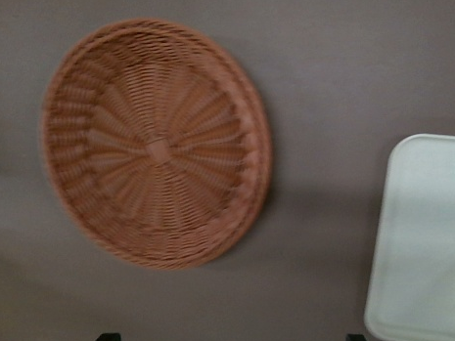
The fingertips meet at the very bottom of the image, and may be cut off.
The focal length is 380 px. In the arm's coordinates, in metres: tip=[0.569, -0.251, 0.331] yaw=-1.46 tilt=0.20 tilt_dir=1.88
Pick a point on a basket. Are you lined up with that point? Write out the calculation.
Basket: at (157, 140)
Going straight down, the gripper lands at: (304, 206)
Error right in the image ≈ -0.189 m
Error up in the image ≈ 0.085 m
Image right, in the arm's axes = (cos(yaw), sin(yaw)) = (cos(-1.46), sin(-1.46)) = (0.111, -0.994)
Image up, in the arm's axes = (-sin(yaw), cos(yaw)) = (0.994, 0.111)
Move = error right × image right + error up × image up = -0.189 × (0.111, -0.994) + 0.085 × (0.994, 0.111) = (0.064, 0.197) m
Goal = tip + move = (0.569, -0.251) + (0.064, 0.197) = (0.633, -0.054) m
Length of the move = √(0.064² + 0.197²) = 0.207 m
Lined up (within 0.02 m)? 0.207 ≥ 0.02, so no
